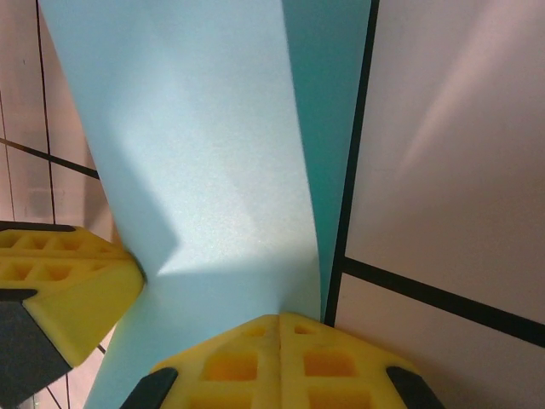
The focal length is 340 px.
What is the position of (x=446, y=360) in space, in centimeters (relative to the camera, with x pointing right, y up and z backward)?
(3.5, -3.1, -6.7)

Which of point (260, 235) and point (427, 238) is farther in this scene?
point (260, 235)

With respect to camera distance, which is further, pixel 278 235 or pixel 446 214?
pixel 278 235

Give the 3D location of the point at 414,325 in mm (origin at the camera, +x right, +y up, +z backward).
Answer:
(30, -25, -71)

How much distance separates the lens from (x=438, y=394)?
0.069 metres

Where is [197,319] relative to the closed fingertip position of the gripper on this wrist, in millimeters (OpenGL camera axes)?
(-29, -5, -26)

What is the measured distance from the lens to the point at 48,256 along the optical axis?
0.427 ft

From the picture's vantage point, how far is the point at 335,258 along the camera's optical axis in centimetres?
8.2

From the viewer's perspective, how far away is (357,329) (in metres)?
0.080

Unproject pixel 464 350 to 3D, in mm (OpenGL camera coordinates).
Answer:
(37, -28, -65)

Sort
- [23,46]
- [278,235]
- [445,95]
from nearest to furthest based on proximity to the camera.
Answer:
1. [445,95]
2. [278,235]
3. [23,46]

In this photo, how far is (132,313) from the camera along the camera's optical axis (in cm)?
14.9

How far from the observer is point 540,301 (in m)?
0.056

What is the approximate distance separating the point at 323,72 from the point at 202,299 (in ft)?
0.270

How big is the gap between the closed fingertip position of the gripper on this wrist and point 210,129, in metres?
0.060

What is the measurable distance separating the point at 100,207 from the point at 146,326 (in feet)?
0.207

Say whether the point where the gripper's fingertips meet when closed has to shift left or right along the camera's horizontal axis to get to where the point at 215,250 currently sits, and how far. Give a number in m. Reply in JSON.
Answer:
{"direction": "left", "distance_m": 0.020}

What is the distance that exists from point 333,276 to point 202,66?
0.223 feet

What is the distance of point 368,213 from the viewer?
0.074 m

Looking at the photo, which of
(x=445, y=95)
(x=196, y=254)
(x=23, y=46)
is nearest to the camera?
(x=445, y=95)

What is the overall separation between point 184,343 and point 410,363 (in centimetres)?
8.5

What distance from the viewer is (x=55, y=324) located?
0.377 ft

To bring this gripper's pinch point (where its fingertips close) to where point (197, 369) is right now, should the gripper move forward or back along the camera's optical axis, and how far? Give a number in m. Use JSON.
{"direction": "back", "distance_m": 0.029}

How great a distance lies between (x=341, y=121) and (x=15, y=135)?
0.267 metres

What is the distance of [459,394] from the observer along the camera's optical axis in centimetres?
6.7

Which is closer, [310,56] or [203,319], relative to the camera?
[310,56]
